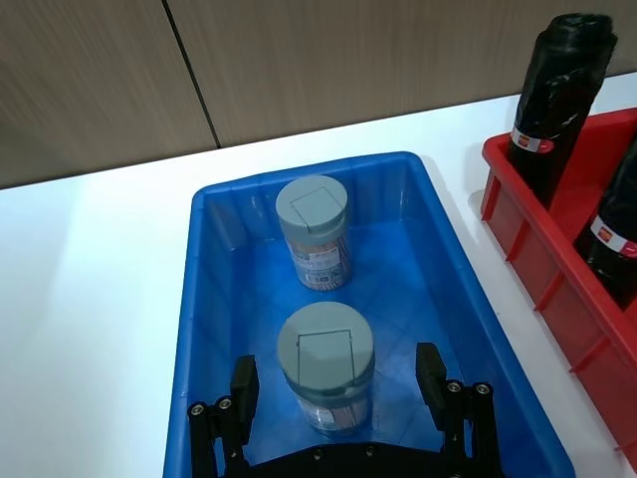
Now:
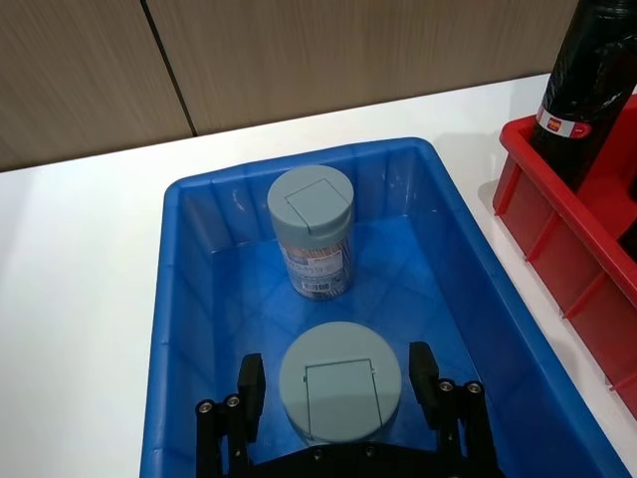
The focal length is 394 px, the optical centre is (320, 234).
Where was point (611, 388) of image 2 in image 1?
[570, 371]
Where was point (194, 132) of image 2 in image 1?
[218, 145]
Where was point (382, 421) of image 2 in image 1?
[355, 375]
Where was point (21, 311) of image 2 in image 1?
[72, 296]
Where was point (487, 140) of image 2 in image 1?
hidden
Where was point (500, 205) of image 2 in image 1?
[485, 212]
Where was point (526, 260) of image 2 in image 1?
[506, 260]
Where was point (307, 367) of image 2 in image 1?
[299, 336]
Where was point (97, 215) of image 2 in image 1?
[133, 217]
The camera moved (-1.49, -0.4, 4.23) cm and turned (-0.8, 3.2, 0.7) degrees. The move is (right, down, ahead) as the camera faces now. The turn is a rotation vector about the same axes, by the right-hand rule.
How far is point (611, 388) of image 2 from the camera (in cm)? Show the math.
Same point in image 1: (570, 371)
Lens distortion: small
Without the rotation = (570, 371) rotated by (0.8, -3.2, -0.7) degrees = (541, 358)
Disparity in x = 541 - 611 = -70 px
Pixels from centre = 541 - 320 = 221 px
Depth = (focal length * move right - pixels from centre * move ahead) / disparity = (394 * (-1.49) - 221 * 4.23) / (-70) = (-587.06 - 934.83) / (-70) = -1521.89 / (-70) = 21.7 cm
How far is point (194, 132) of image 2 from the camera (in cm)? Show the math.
Same point in image 1: (218, 145)
Lens distortion: small
Without the rotation = (218, 145) rotated by (0.8, -3.2, -0.7) degrees = (193, 139)
Disparity in y = 139 - 132 = 7 px, too small to triangulate
Estimated depth: about 40.5 cm
